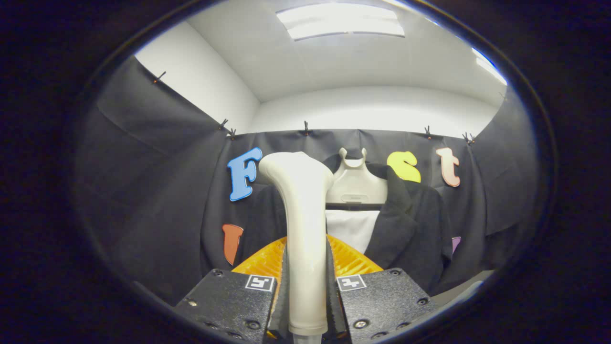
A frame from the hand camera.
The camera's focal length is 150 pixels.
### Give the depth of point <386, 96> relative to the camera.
approx. 1284 mm

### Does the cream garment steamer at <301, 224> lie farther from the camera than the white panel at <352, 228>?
no

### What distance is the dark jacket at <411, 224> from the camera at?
approx. 192 mm

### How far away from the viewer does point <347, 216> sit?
approx. 231 mm

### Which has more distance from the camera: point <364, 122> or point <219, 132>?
point <364, 122>

